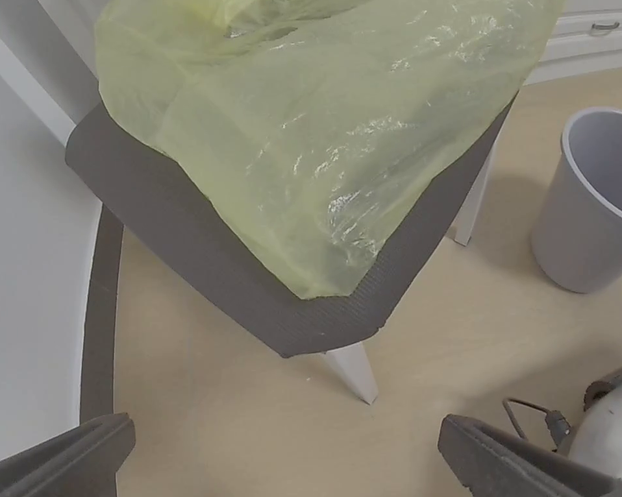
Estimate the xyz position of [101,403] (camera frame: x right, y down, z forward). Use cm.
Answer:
(-43.3, 32.3, 58.4)

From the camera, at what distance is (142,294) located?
2.385 ft

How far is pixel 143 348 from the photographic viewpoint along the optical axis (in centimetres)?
65.7

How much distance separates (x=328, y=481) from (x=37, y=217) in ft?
2.378

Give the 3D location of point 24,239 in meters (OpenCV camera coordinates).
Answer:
(-0.534, -0.019, 0.502)

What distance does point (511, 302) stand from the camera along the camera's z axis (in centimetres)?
54.0

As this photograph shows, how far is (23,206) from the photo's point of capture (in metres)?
0.515

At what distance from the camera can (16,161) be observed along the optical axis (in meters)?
0.514

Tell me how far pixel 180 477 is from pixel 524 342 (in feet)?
2.127

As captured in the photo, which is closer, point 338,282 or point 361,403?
point 338,282

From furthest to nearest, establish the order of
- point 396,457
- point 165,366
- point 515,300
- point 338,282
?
point 165,366, point 515,300, point 396,457, point 338,282

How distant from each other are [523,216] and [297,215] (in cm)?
65.6

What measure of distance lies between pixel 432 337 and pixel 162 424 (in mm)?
527

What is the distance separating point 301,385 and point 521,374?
369mm

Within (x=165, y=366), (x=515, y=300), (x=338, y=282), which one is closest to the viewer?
(x=338, y=282)

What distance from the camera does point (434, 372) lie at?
0.516 m

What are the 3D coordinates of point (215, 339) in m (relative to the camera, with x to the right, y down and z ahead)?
(-0.186, 0.179, 0.632)

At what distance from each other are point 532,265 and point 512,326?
0.408ft

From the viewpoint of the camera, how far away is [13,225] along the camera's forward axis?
481 millimetres

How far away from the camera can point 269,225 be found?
121 millimetres

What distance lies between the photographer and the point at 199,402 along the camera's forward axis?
57.5 cm

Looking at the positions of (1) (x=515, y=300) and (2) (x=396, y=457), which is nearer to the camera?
(2) (x=396, y=457)
